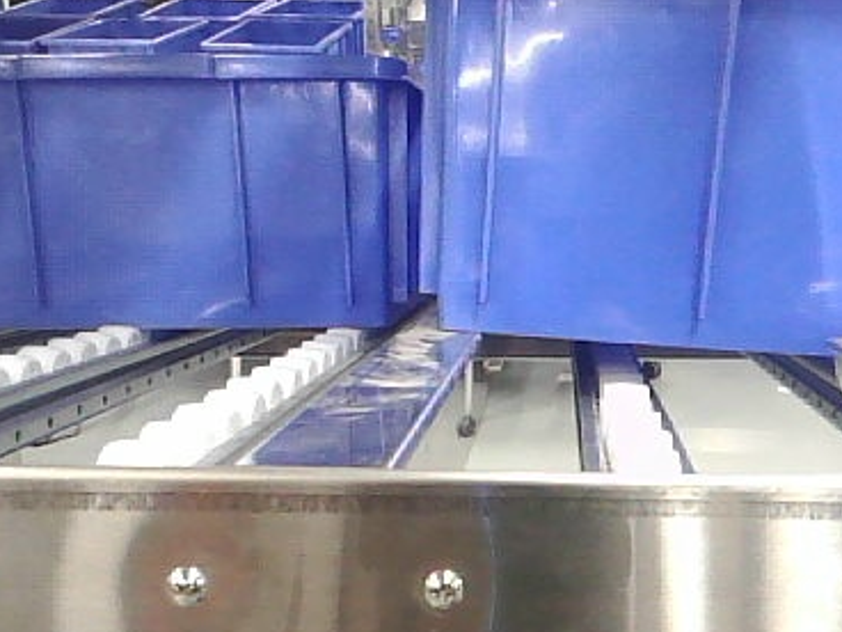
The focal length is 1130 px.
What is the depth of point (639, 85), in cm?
48.9
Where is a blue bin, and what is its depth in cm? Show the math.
Position in the image: (193, 188)
Edges: (133, 59), (136, 324)
Apparent size = √((136 - 133)² + (324 - 59)²) = 265 px
True size ≈ 17.6 cm
Distance from the camera = focal length × true size / apparent size = 1130 × 17.6 / 265 = 75.0 cm
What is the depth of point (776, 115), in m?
0.494
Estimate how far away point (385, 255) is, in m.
0.798
